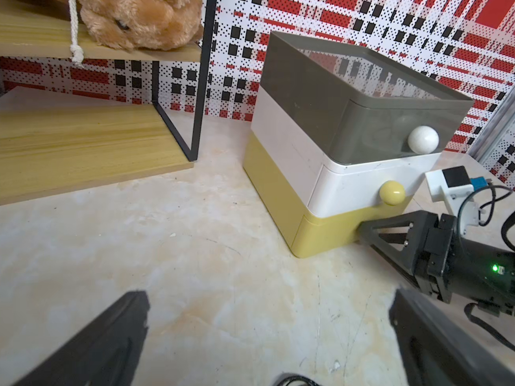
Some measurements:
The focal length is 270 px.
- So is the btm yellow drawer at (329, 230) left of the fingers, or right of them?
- Right
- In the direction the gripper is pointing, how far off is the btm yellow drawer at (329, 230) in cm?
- Approx. 19.2 centimeters
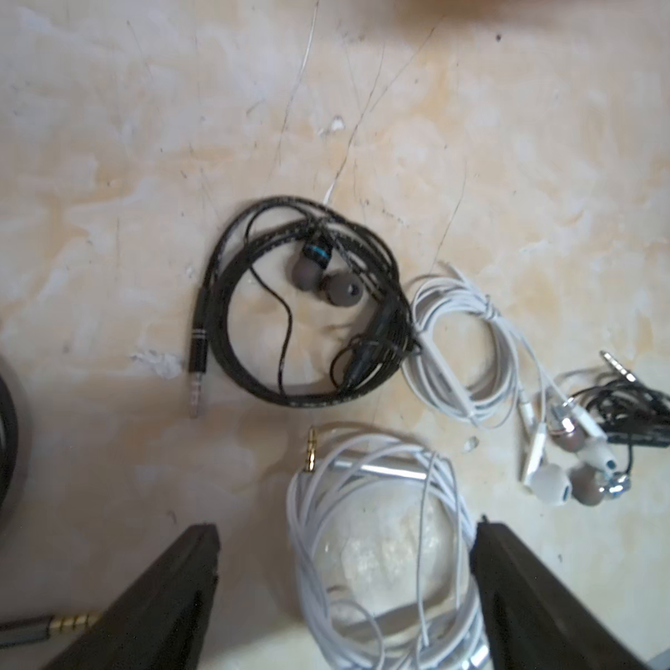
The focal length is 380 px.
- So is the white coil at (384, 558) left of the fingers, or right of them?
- Right
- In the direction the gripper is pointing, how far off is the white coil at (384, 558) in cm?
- Approx. 2.8 centimeters
